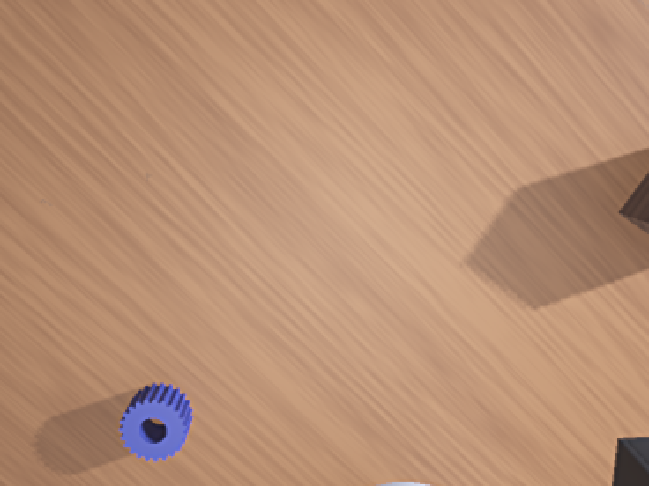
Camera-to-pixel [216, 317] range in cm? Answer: 29.1 centimetres
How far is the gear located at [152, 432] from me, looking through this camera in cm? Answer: 29.0 centimetres
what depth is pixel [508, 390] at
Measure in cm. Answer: 30.2 centimetres
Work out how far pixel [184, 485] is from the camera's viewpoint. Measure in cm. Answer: 30.4 centimetres
